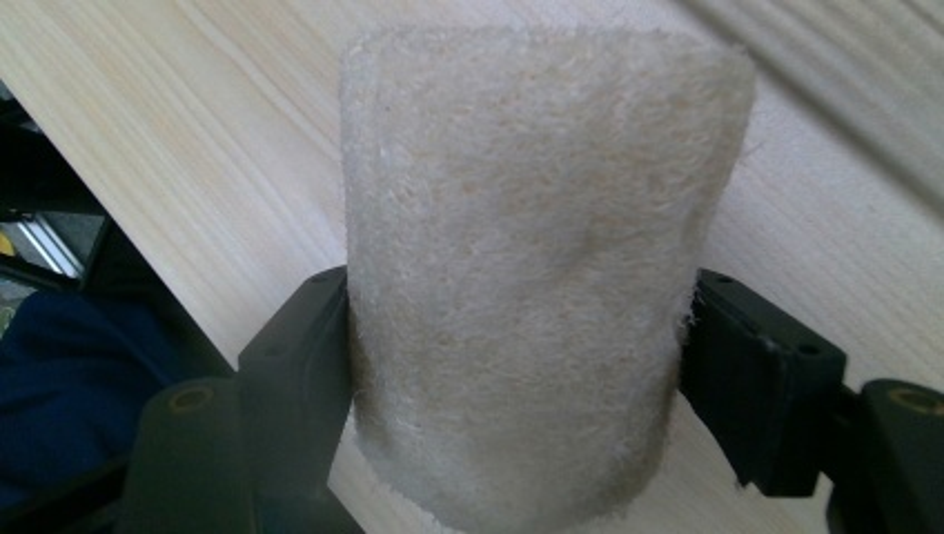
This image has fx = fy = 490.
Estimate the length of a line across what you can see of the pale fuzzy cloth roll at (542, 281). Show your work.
Real span ≈ 5.2 cm
Opposite edges: (350, 281), (693, 281)
Span in the image = 693 − 350 = 343 px
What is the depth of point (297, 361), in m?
0.068
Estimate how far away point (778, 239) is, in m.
0.114
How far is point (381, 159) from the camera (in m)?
0.064
